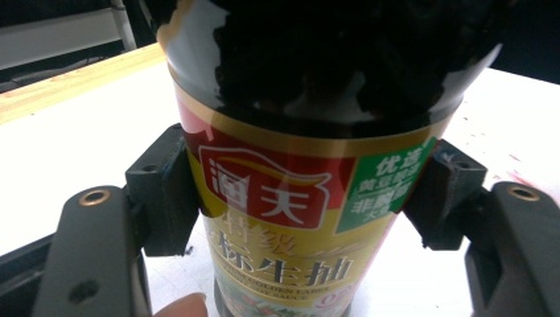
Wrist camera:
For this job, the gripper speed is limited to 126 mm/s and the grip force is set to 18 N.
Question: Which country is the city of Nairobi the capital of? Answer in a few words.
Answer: Kenya

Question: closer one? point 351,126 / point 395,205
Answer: Point 351,126

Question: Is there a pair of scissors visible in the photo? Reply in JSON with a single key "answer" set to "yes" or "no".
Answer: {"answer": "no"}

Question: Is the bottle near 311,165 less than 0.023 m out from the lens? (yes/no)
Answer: No

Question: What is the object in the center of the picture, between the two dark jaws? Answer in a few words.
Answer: A bottle of soy sauce

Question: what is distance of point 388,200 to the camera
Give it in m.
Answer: 0.069 m

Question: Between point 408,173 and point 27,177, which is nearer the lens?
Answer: Point 408,173

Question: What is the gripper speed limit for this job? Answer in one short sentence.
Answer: The gripper speed is limited to 126 mm/s.

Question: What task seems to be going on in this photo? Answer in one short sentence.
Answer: A gripper seems to be grasping a labeled bottle.

